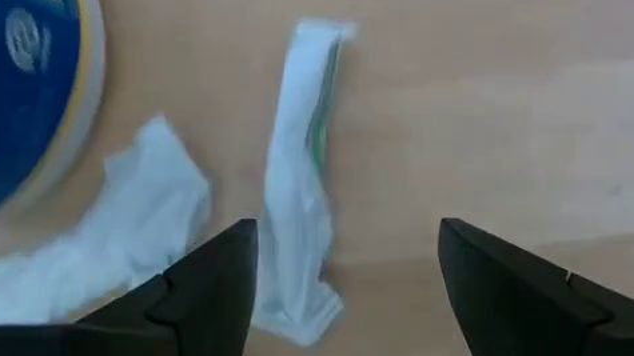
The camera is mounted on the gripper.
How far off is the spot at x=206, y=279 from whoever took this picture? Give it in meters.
approx. 0.072 meters
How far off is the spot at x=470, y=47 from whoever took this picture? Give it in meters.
approx. 0.115 meters
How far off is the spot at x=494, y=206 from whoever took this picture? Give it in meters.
approx. 0.116 meters
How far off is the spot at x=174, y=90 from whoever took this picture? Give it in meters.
approx. 0.122 meters
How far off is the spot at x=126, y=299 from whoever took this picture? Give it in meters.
approx. 0.066 meters
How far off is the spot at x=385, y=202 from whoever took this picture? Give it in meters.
approx. 0.118 meters
